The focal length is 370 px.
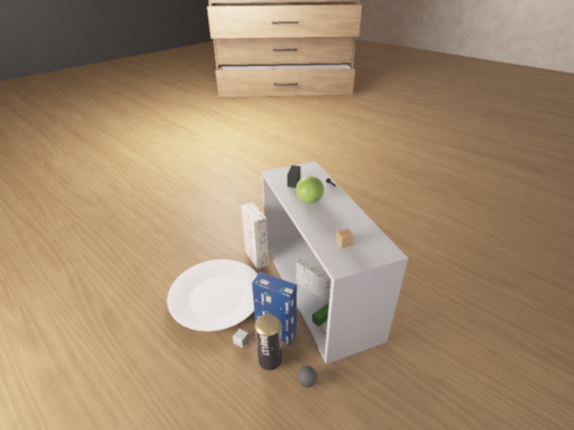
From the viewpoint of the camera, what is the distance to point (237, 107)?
2165 mm

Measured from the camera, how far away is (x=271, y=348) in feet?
2.487

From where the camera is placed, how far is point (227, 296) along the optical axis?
3.213 ft

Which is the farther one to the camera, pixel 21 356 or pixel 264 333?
pixel 21 356

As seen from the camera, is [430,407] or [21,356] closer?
[430,407]

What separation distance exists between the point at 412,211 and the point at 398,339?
0.549 metres

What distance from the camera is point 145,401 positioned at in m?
0.756

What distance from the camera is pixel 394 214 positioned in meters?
1.280

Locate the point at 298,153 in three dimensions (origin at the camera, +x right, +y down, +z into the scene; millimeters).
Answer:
(51, -279, 1666)

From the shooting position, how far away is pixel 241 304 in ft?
3.132

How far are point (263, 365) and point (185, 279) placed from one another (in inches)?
13.60

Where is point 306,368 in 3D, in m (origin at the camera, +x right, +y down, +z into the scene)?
(0.040, 0.322, 0.767)

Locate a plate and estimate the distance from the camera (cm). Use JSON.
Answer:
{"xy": [213, 295], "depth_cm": 98.2}

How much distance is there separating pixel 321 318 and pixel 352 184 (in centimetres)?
70.1

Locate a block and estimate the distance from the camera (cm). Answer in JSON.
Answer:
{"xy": [321, 315], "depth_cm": 88.1}

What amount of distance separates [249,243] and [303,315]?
0.874ft

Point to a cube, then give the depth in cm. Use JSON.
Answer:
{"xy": [240, 338], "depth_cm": 84.7}

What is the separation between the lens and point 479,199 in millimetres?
1353

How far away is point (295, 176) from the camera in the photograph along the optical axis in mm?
900

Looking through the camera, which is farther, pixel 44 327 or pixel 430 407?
pixel 44 327
